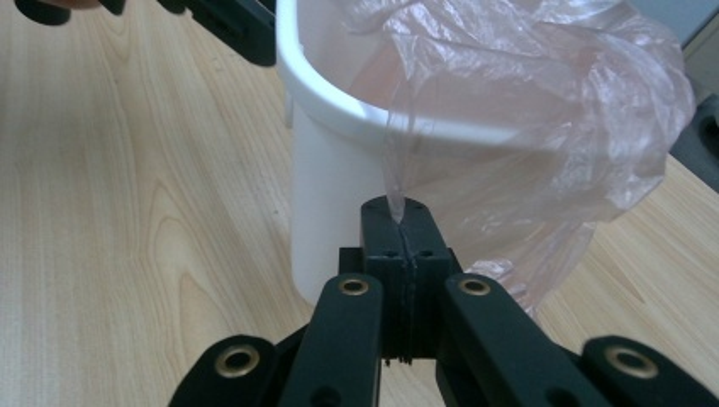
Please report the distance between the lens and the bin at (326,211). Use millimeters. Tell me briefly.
From the lens, the bin at (326,211) is about 140 millimeters away.
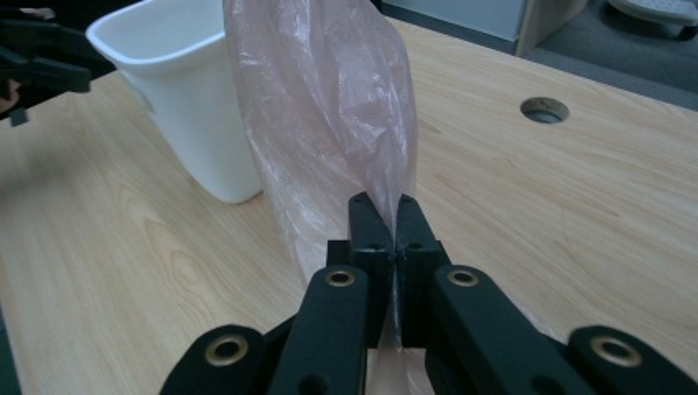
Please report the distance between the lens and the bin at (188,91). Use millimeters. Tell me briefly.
From the lens, the bin at (188,91) is about 246 millimeters away.
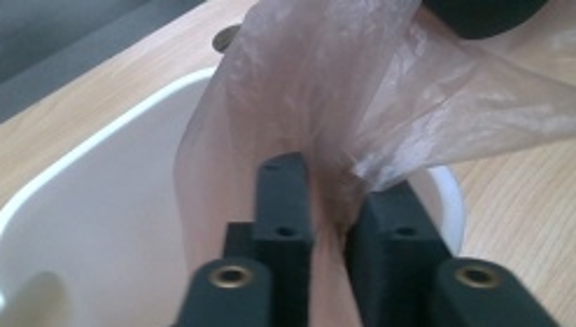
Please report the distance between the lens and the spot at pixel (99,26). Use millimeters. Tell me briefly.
From the lens, the spot at pixel (99,26) is about 1677 millimeters away.
